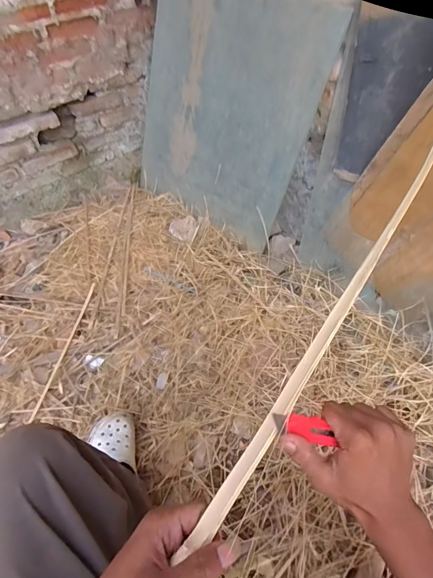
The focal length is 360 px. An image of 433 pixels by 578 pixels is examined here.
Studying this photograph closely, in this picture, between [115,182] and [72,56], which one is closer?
[72,56]

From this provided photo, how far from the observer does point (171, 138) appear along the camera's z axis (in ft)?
4.427

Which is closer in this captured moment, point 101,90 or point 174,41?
point 174,41

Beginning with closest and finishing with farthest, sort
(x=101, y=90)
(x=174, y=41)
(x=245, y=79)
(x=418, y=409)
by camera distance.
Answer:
(x=418, y=409), (x=245, y=79), (x=174, y=41), (x=101, y=90)

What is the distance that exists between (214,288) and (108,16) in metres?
1.014

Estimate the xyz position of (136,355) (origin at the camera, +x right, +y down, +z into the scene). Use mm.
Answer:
(-229, 191, 1048)

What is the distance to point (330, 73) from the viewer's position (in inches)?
35.73

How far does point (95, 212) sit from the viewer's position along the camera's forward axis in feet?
4.555

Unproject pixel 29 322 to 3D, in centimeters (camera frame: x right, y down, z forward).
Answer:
(-57.2, 10.3, 111.8)

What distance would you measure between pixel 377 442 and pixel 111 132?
4.901 ft

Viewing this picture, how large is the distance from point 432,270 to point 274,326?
0.447 m

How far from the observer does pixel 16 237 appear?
1377 mm

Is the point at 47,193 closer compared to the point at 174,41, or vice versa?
the point at 174,41

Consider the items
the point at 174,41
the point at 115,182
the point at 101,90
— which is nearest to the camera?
the point at 174,41

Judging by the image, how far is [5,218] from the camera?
1.365m

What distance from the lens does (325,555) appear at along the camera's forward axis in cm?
69.8

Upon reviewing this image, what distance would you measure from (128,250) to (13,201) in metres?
0.493

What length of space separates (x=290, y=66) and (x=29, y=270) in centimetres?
104.1

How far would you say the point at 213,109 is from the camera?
1.174 meters

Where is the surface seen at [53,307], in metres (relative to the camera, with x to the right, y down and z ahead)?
(-0.510, 0.056, 1.143)

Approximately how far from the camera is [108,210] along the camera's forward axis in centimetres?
139.5

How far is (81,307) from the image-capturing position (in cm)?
113.9

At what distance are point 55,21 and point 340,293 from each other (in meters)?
1.242
